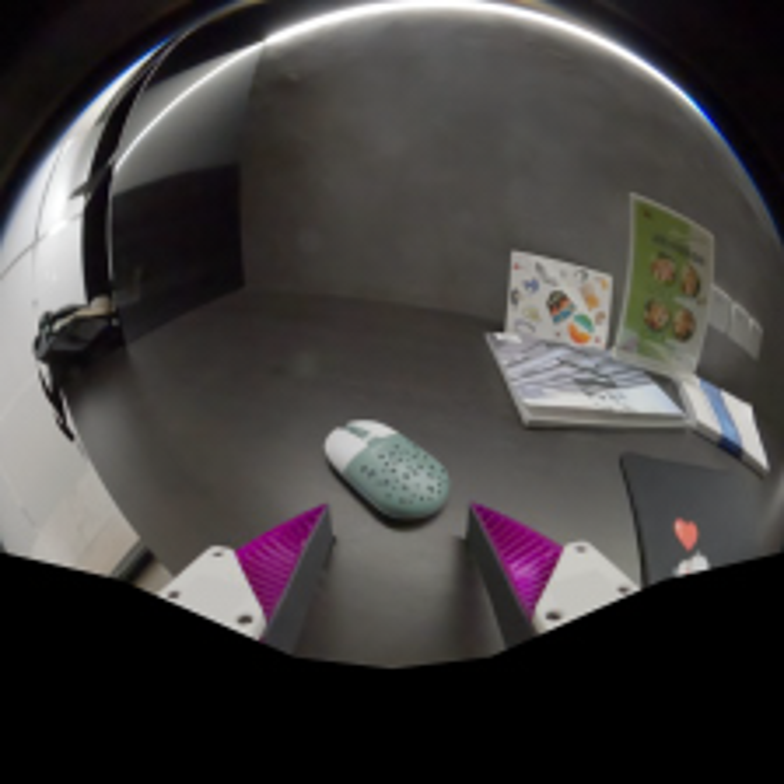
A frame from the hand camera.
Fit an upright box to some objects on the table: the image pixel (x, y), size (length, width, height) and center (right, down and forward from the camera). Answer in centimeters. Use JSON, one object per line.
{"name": "green and white computer mouse", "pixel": [376, 460], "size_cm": [10.2, 5.1, 2.7], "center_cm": [-0.6, 5.8, 22.4]}

